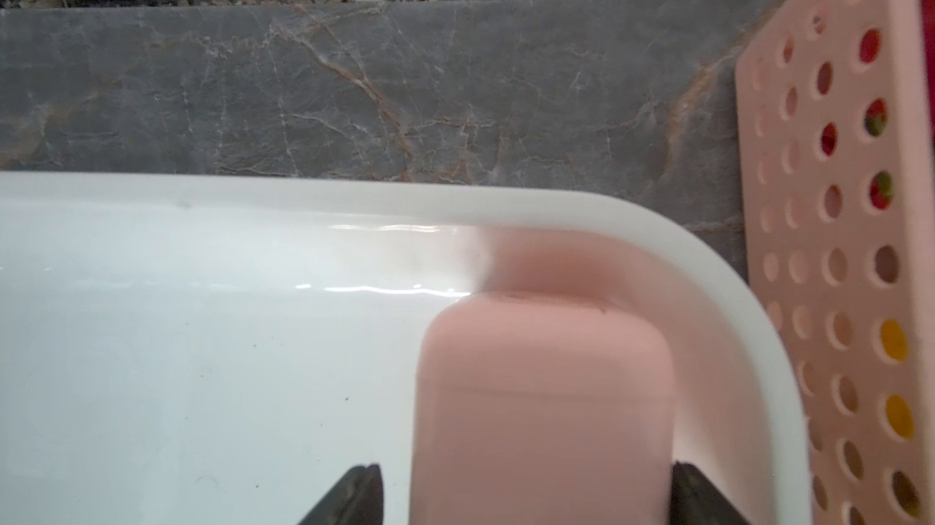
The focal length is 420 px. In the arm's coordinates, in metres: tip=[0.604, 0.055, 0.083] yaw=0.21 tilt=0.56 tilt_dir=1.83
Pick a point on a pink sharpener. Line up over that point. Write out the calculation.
Pink sharpener: at (538, 446)
Spot straight below the gripper: (524, 486)
Gap right in the picture ≈ 0.003 m
Gap up in the picture ≈ 0.014 m
Picture right, in the arm's axes = (cos(yaw), sin(yaw)) = (cos(0.21), sin(0.21)) = (0.978, 0.208)
Picture up, in the arm's axes = (-sin(yaw), cos(yaw)) = (-0.208, 0.978)
Move = gap right × picture right + gap up × picture up = 0.003 × (0.978, 0.208) + 0.014 × (-0.208, 0.978) = (0.000, 0.014) m
Target = tip + move = (0.604, 0.055) + (0.000, 0.014) = (0.604, 0.069) m
Distance to move = √(0.000² + 0.014²) = 0.014 m
Lined up to begin with (within 0.02 m)? 0.014 < 0.02, so yes
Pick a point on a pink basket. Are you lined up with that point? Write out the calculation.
Pink basket: at (846, 275)
Spot straight below the gripper: (524, 486)
Gap right in the picture ≈ 0.078 m
Gap up in the picture ≈ 0.046 m
Picture right, in the arm's axes = (cos(yaw), sin(yaw)) = (cos(0.21), sin(0.21)) = (0.978, 0.208)
Picture up, in the arm's axes = (-sin(yaw), cos(yaw)) = (-0.208, 0.978)
Move = gap right × picture right + gap up × picture up = 0.078 × (0.978, 0.208) + 0.046 × (-0.208, 0.978) = (0.067, 0.061) m
Target = tip + move = (0.604, 0.055) + (0.067, 0.061) = (0.671, 0.116) m
Distance to move = √(0.067² + 0.061²) = 0.091 m
Lined up (within 0.02 m)? 0.091 ≥ 0.02, so no
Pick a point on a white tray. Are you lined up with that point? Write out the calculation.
White tray: at (258, 190)
Spot straight below the gripper: (524, 486)
Gap right in the picture ≈ -0.061 m
Gap up in the picture ≈ 0.061 m
Picture right, in the arm's axes = (cos(yaw), sin(yaw)) = (cos(0.21), sin(0.21)) = (0.978, 0.208)
Picture up, in the arm's axes = (-sin(yaw), cos(yaw)) = (-0.208, 0.978)
Move = gap right × picture right + gap up × picture up = -0.061 × (0.978, 0.208) + 0.061 × (-0.208, 0.978) = (-0.072, 0.047) m
Target = tip + move = (0.604, 0.055) + (-0.072, 0.047) = (0.532, 0.102) m
Distance to move = √((-0.072)² + 0.047²) = 0.086 m
Lined up (within 0.02 m)? 0.086 ≥ 0.02, so no
